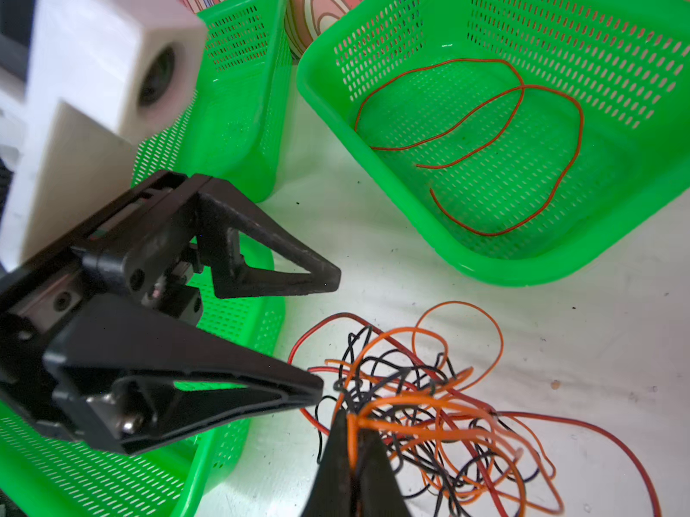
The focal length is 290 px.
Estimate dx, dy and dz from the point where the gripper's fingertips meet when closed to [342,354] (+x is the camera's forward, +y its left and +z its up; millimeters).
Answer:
(210, 3, -44)

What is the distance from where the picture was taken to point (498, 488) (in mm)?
225

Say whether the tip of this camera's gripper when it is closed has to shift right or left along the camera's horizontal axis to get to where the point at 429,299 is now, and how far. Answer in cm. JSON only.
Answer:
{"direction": "right", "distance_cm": 8.6}

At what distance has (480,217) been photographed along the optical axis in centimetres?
30.7

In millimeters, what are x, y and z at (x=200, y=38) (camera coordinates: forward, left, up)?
(86, 43, 61)

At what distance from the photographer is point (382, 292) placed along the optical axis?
316mm

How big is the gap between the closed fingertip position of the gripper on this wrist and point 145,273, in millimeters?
91

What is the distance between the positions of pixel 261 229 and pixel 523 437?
0.831 ft

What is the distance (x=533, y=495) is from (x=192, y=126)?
2.196 ft

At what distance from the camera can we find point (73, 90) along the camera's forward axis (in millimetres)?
68

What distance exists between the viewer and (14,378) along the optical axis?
0.089 m

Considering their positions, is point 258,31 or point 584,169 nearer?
point 584,169

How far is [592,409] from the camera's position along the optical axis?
22.4cm

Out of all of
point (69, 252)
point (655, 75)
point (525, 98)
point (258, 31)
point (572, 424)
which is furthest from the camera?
point (258, 31)

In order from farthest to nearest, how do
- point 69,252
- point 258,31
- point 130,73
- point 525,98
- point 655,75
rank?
point 258,31 > point 525,98 > point 655,75 > point 69,252 > point 130,73

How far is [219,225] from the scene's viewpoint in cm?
14.8

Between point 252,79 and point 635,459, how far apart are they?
68.9cm

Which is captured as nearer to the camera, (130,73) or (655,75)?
(130,73)

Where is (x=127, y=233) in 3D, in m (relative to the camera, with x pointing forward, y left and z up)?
(0.111, 0.082, 0.009)

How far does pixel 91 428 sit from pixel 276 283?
9.1 centimetres

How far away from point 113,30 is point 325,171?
353 millimetres

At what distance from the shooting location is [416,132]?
377mm

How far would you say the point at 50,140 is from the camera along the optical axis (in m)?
0.075

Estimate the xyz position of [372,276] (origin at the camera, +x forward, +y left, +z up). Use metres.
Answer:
(0.326, -0.031, -0.019)

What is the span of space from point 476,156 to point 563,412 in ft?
0.830

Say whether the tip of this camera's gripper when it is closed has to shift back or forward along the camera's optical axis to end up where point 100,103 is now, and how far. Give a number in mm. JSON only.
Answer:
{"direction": "back", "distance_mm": 24}

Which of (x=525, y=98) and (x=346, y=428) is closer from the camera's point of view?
(x=346, y=428)
